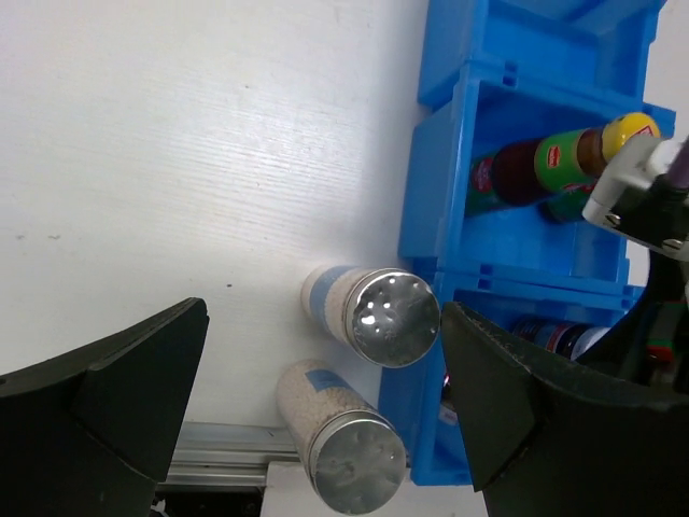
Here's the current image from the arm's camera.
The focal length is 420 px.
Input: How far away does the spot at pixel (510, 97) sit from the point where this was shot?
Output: Depth: 32.2 centimeters.
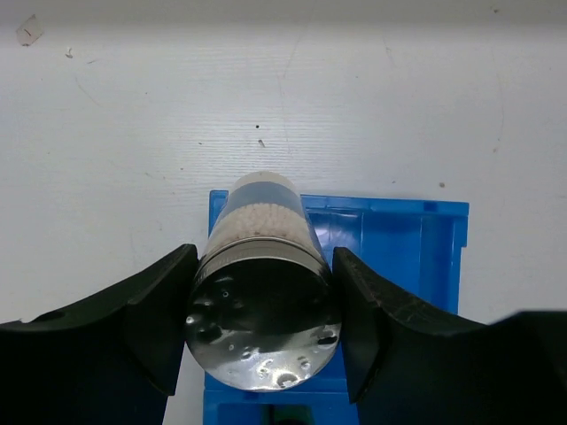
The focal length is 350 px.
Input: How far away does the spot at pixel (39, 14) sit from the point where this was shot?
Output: Depth: 35.7 centimeters.
